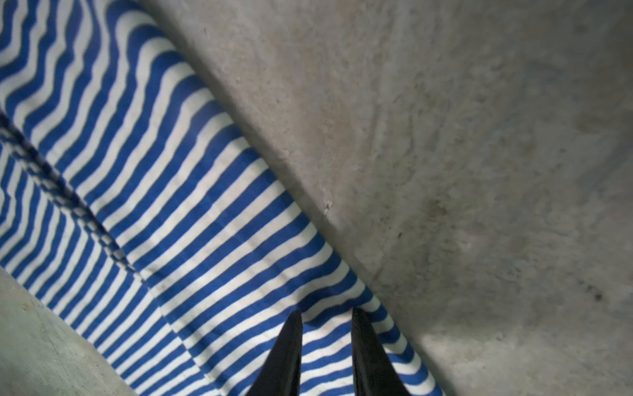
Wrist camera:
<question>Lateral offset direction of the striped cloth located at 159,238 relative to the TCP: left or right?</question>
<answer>left</answer>
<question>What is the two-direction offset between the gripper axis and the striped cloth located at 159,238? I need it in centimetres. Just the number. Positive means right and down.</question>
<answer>[-7.4, -2.6]</answer>
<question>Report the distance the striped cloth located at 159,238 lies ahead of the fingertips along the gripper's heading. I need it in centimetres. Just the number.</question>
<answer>2.1</answer>
